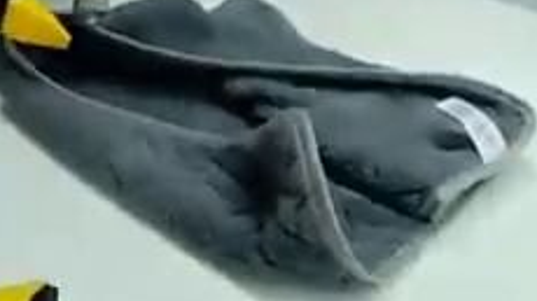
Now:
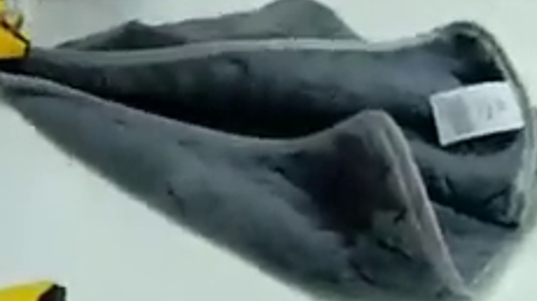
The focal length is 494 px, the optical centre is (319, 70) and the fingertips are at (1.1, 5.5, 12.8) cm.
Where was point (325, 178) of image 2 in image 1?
[252, 169]
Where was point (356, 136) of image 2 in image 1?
[273, 130]
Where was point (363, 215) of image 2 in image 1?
[271, 202]
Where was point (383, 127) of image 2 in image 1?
[297, 122]
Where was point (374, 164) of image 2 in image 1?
[284, 155]
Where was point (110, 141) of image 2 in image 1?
[61, 125]
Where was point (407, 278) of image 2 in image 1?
[308, 263]
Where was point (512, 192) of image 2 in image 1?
[430, 189]
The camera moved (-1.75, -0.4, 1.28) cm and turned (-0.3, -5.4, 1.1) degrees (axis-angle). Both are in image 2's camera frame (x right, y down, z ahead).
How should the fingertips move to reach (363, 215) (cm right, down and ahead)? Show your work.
Same point in image 1: (271, 202)
Lens distortion: small
With the camera's turn undone = (271, 202) rotated by (0.3, 5.4, -1.1) degrees = (320, 199)
Disparity in x = 320 - 363 = -43 px
Pixels from centre = 320 - 319 = 1 px
Depth = (focal length * move right - pixels from centre * move ahead) / disparity = (494 * (-1.75) - 1 * 1.28) / (-43) = (-864.5 - 1.28) / (-43) = -865.78 / (-43) = 20.1 cm
Right of the camera: about 1.8 cm
Down from the camera: about 6.1 cm
From the fingertips = (right, down, depth) - fingertips = (1.8, 6.1, 20.1) - (1.1, 5.5, 12.8) = (0.7, 0.6, 7.3) cm
Would the fingertips close on that exact spot? no
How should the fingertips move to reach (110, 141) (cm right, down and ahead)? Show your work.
Same point in image 1: (61, 125)
Lens distortion: too large to triangulate
Depth: about 26.2 cm
Right of the camera: about -11.9 cm
Down from the camera: about 4.0 cm
From the fingertips = (right, down, depth) - fingertips = (-11.9, 4.0, 26.2) - (1.1, 5.5, 12.8) = (-13.0, -1.5, 13.4) cm
Would the fingertips close on that exact spot? no
